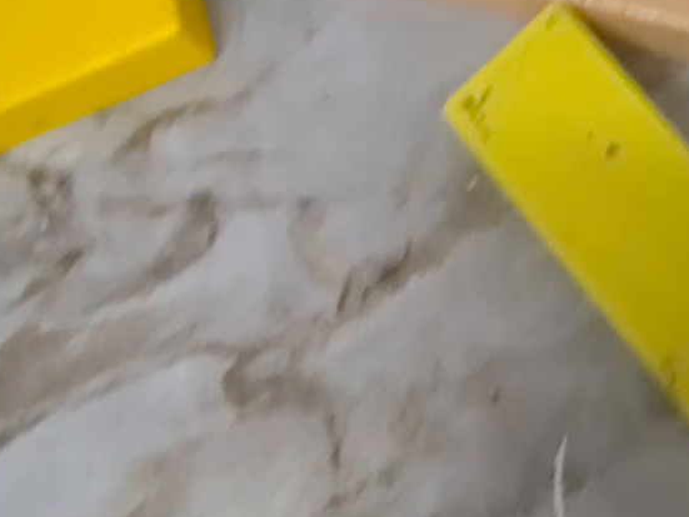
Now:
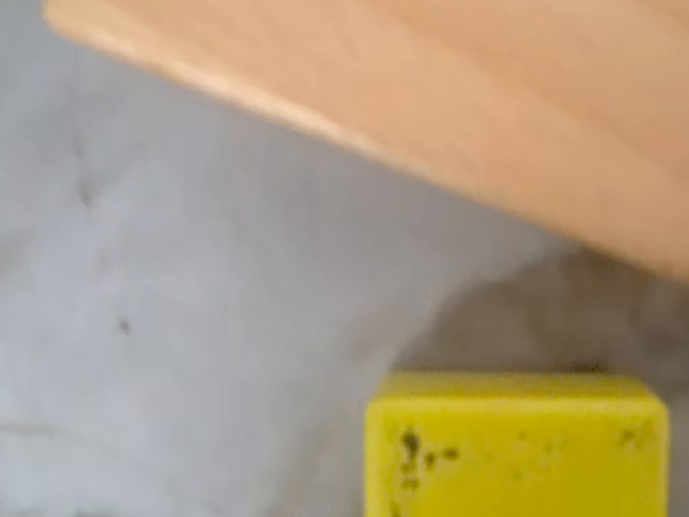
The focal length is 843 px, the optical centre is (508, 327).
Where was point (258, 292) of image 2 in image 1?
[391, 73]
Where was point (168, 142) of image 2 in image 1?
[348, 5]
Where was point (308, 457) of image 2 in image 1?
[416, 157]
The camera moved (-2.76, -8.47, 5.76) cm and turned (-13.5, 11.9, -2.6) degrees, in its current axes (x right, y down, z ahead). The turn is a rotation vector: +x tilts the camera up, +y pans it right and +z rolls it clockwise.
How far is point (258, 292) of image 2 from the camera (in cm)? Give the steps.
Same point in image 1: (391, 73)
Lens distortion: small, but non-square pixels can throw off triangulation
Depth ≈ 9.0 cm
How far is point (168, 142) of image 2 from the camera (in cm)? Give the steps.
Same point in image 1: (348, 5)
Lens distortion: small, but non-square pixels can throw off triangulation
Depth ≈ 8.8 cm
